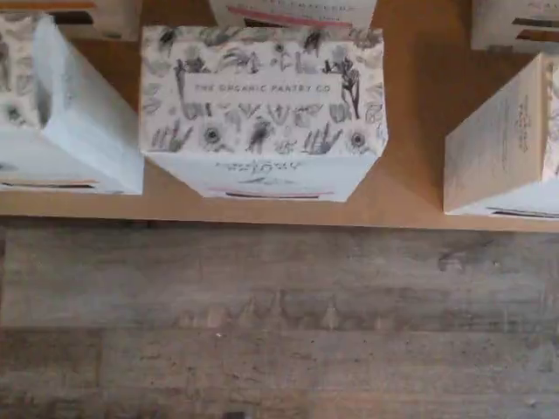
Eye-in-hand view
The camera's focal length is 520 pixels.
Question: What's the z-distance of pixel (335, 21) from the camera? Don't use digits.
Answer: thirty-eight centimetres

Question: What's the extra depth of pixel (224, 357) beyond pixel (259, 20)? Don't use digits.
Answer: nine centimetres

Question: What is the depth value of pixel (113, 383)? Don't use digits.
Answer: forty-nine centimetres

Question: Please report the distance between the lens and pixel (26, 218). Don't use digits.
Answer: fifty-one centimetres

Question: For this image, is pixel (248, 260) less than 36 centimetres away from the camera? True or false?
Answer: false

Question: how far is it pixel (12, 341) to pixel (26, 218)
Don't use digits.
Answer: twelve centimetres

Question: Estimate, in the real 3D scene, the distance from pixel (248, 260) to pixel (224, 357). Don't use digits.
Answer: nine centimetres

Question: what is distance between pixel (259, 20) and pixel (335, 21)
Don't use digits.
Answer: six centimetres

